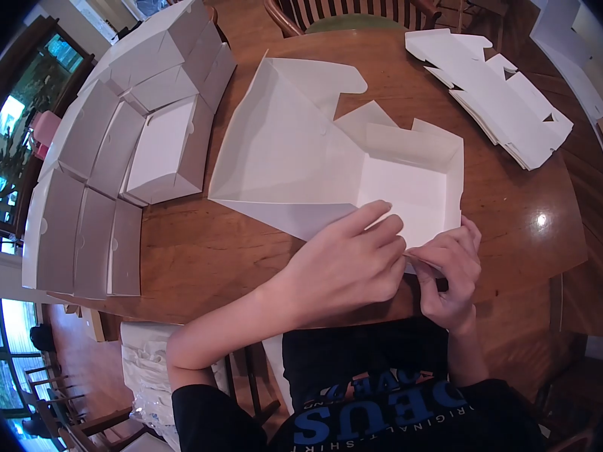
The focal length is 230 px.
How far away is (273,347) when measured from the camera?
51.9cm

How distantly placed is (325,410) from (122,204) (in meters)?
0.447

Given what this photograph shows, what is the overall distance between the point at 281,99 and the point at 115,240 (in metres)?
0.329

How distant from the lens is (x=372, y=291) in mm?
161

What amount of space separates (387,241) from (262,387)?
1.064 meters

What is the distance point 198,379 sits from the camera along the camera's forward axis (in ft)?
0.736

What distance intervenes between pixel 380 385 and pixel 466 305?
0.653 ft

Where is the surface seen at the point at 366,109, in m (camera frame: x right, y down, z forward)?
(0.073, -0.135, 0.239)

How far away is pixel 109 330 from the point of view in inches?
39.71

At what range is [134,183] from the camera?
29.9 centimetres

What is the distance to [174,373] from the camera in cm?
22.5

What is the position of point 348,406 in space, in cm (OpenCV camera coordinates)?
(5.9, 23.5, 23.2)

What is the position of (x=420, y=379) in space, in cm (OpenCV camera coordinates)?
(17.7, 23.0, 26.1)

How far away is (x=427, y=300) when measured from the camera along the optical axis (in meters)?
0.196

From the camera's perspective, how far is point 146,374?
0.473 meters

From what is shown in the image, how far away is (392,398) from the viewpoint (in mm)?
227
